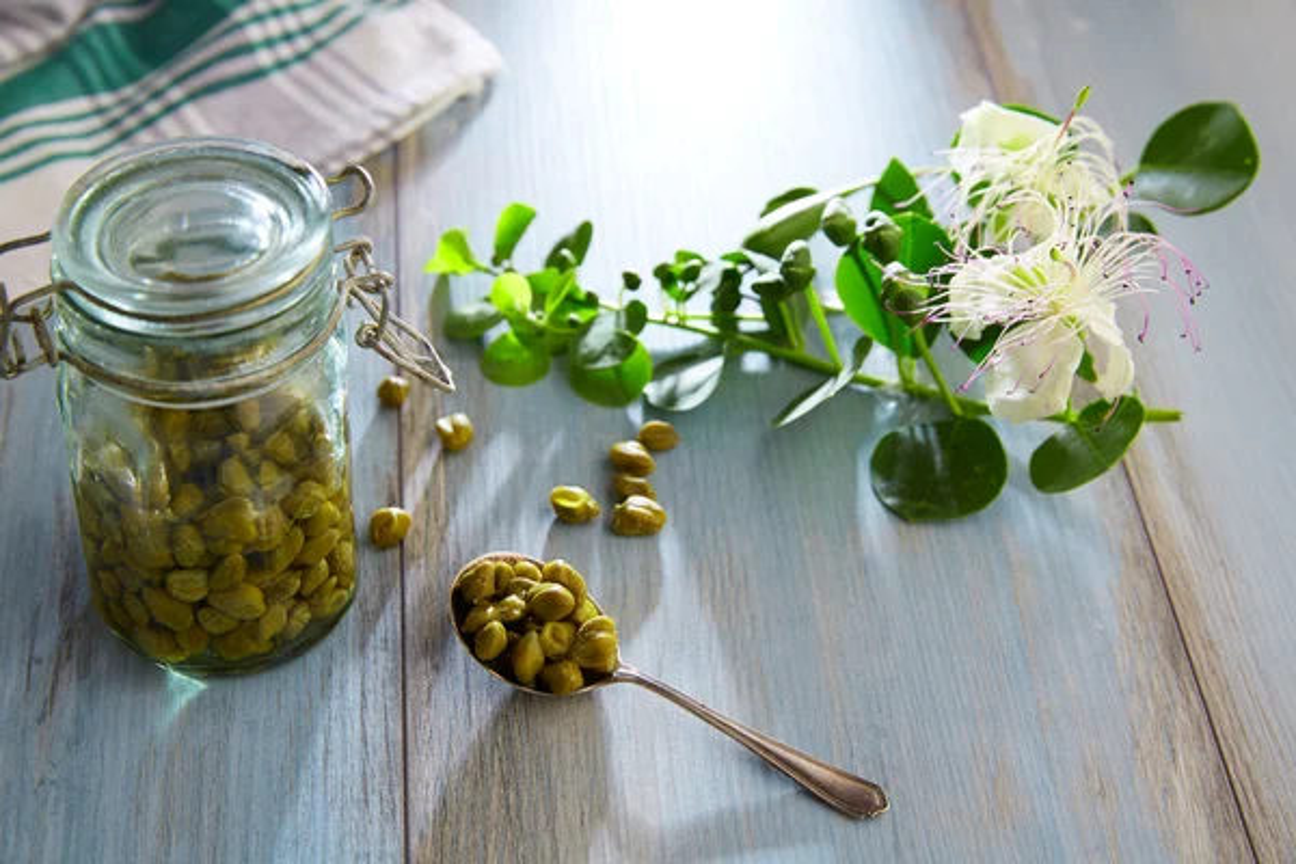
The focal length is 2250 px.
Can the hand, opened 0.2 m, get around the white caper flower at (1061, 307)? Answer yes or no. Yes.
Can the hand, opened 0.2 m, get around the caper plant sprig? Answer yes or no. Yes.
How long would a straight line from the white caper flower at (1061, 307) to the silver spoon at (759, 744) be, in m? 0.142
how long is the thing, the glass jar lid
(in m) 0.065
